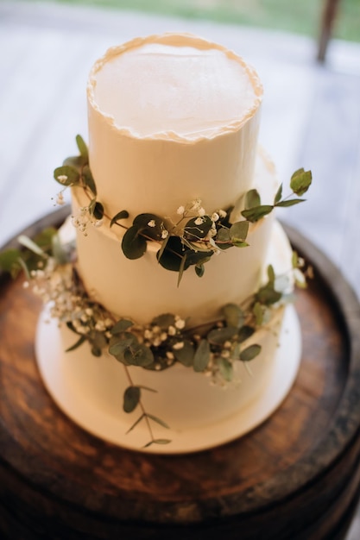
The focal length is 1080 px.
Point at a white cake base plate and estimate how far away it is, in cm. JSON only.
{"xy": [121, 422], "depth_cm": 119.5}
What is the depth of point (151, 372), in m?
1.12
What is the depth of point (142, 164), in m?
1.00
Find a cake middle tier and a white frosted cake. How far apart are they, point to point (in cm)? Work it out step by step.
Cake middle tier: at (159, 283), depth: about 107.0 cm
White frosted cake: at (173, 248), depth: about 100.9 cm
Offset in the image plane: about 3.7 cm
Depth offset = 107.0 - 100.9 = 6.1 cm
Total distance = sqrt(offset in the image plane^2 + depth offset^2) = sqrt(3.7^2 + 6.1^2) = 7.1 cm
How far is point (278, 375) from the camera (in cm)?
124.9
